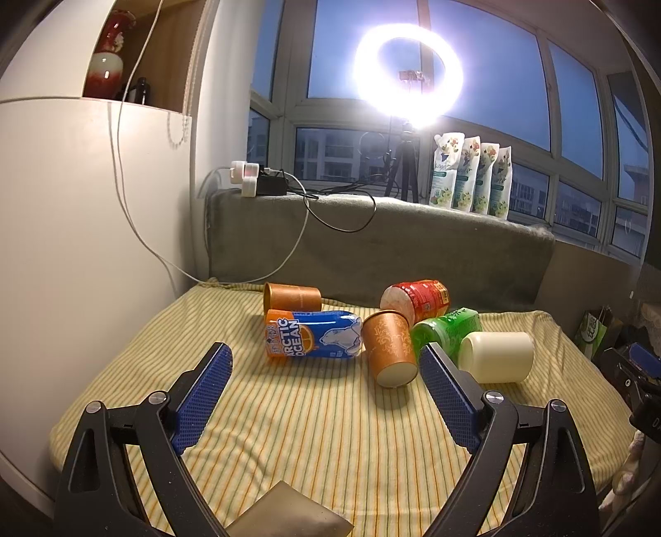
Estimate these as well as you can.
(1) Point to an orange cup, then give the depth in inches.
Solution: column 391, row 349, 10.9 in
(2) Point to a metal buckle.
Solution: Not in frame
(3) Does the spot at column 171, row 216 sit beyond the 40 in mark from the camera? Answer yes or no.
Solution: No
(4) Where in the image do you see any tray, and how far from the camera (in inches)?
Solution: Not found
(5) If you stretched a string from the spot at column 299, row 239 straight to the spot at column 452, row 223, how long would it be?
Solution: Approx. 12.2 in
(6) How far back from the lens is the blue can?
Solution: Approx. 12.0 in
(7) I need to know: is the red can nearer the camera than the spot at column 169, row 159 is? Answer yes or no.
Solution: Yes
